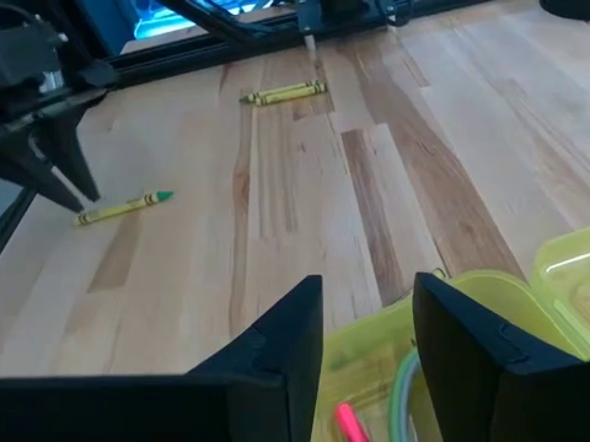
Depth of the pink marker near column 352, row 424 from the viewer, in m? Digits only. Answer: 0.191
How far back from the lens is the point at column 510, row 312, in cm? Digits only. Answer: 19.6
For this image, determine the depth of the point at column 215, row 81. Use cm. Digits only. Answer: 51.1
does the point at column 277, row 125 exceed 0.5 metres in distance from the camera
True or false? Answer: false
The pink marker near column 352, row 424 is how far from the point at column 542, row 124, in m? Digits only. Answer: 0.282
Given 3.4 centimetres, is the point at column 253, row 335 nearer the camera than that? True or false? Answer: false
